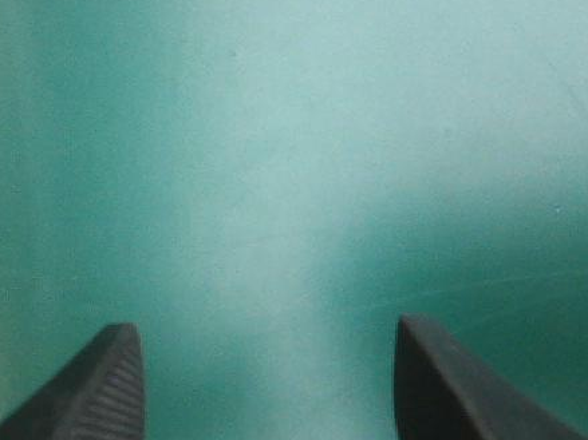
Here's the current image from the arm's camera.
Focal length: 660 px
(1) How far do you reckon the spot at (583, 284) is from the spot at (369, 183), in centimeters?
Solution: 9.0
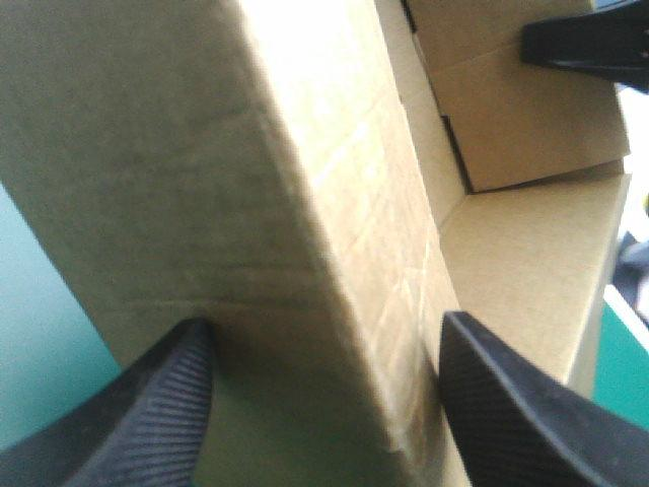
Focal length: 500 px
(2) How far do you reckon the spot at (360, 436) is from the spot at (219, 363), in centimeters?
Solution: 3.8
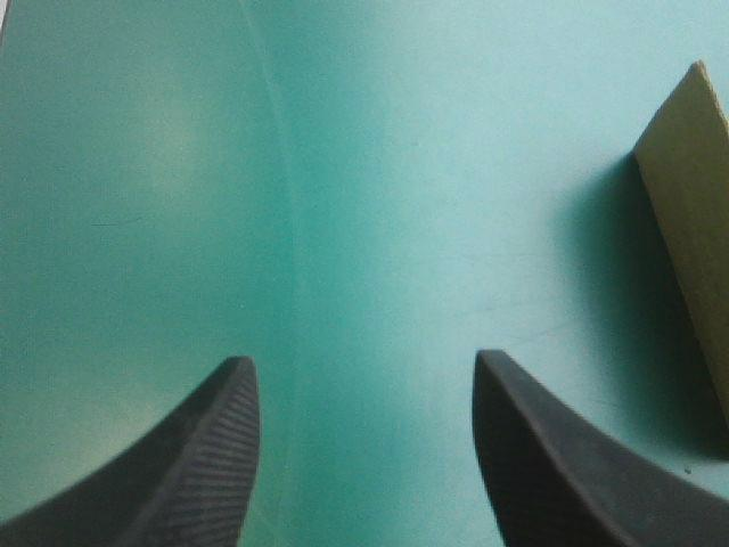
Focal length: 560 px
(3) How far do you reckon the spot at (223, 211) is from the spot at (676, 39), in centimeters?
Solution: 29.0
